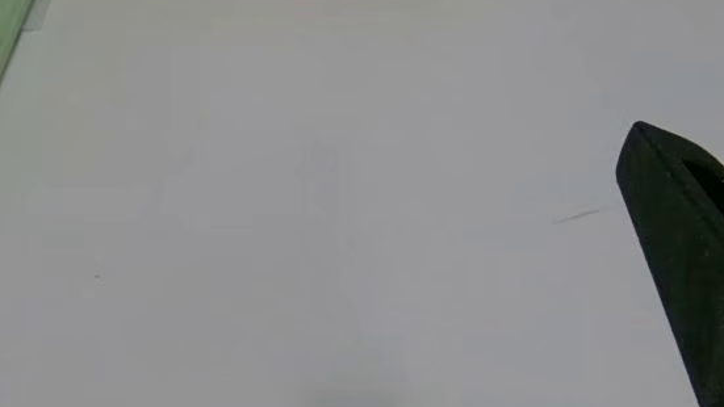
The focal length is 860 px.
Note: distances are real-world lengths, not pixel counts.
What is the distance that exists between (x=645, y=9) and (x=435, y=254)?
193 millimetres

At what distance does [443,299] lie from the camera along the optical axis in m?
0.249

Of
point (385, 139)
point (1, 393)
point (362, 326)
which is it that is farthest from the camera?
point (385, 139)

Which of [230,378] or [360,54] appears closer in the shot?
[230,378]

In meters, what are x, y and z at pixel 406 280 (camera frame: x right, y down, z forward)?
(0.012, 0.022, 0.252)

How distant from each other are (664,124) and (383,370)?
0.163 m

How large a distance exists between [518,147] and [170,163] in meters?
0.120

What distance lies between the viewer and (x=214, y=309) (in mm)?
233

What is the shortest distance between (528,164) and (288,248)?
94mm

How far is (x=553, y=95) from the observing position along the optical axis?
334 millimetres

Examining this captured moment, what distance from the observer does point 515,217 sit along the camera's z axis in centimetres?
28.0

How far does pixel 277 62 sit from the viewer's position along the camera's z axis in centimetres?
32.5

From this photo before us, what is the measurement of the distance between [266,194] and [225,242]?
2.5 cm

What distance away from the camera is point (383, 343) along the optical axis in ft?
0.768

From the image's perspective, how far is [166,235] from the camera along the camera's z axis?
0.819ft

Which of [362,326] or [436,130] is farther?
[436,130]

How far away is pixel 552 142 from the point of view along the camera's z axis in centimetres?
31.1

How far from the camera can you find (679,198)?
0.110 metres

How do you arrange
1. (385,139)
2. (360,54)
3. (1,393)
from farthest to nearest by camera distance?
(360,54), (385,139), (1,393)

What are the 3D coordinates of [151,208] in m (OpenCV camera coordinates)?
(-0.065, 0.001, 0.257)

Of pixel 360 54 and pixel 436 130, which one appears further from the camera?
pixel 360 54

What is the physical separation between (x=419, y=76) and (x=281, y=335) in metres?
0.138

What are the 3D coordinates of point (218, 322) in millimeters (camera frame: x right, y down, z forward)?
(-39, 32, 229)
